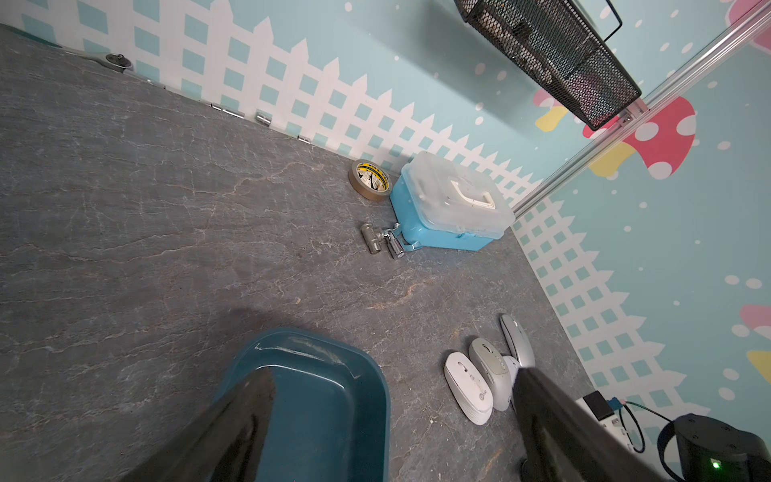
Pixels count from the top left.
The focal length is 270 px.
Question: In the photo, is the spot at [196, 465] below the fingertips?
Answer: Yes

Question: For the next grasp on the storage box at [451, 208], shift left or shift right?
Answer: Right

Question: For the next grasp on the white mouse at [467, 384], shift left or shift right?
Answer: Right

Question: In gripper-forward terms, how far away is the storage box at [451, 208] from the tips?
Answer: 15.9 in

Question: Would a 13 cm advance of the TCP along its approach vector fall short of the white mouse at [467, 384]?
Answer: Yes

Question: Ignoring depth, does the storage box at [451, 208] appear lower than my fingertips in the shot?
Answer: No

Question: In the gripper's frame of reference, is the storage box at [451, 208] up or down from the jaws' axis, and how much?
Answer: Down 3.8 in

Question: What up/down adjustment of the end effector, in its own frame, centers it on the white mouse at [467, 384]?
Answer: Down 11.4 in

